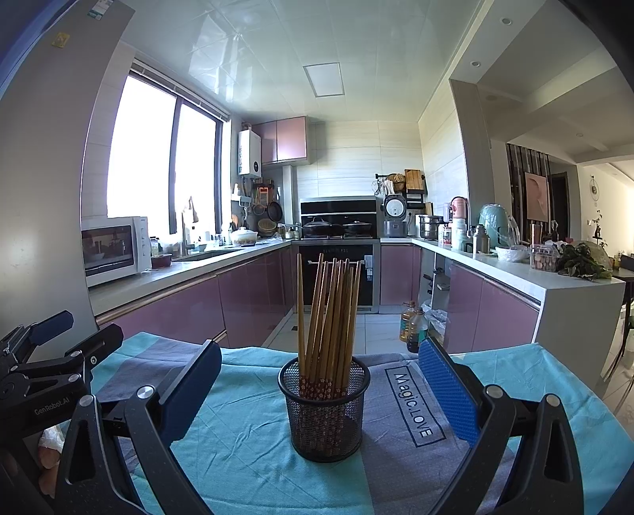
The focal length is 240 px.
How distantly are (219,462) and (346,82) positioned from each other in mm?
2377

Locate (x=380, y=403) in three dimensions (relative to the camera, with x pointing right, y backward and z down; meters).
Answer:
(0.079, -0.271, 0.165)

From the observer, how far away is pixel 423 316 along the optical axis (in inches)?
63.72

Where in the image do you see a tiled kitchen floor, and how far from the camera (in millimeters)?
(377, 329), 2035 millimeters

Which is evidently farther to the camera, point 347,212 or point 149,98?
point 347,212

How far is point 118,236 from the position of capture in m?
0.67

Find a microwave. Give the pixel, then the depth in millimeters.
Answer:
(113,250), 656 millimeters

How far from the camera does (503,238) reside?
120.3 cm

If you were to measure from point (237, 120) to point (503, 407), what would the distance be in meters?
2.77

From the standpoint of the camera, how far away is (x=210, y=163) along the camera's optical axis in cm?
198.8

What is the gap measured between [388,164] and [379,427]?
9.137 feet

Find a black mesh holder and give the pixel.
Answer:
(325,408)

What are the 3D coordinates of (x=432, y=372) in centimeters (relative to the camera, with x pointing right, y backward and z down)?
(5.0, -9.3, 4.3)

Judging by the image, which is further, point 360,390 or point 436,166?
point 436,166

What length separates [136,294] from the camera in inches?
24.49

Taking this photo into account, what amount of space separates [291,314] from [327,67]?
2297 millimetres

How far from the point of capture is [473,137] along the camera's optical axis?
1315 millimetres

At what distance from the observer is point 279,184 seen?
2.69 meters

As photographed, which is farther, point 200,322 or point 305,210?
point 305,210

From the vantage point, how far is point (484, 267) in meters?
0.79
